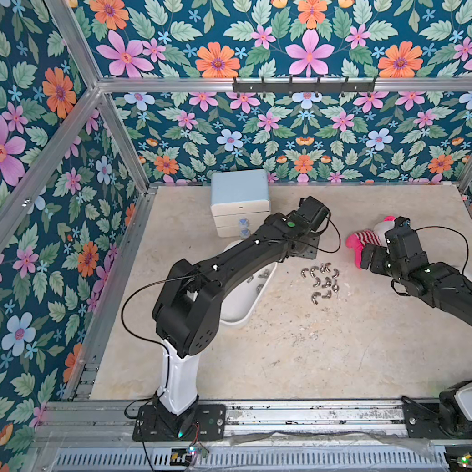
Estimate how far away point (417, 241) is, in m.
0.679
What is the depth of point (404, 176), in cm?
124.5
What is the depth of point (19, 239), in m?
0.717
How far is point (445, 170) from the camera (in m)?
1.226
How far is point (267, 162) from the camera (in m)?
1.190
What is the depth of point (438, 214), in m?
1.143
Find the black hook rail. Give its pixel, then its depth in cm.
(290, 86), 93.7 cm
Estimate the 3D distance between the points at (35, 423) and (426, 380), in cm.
91.0
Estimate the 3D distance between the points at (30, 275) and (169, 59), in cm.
63.3
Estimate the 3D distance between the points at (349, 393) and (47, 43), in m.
1.096
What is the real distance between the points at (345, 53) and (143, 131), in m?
0.676
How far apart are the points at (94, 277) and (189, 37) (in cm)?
72.9
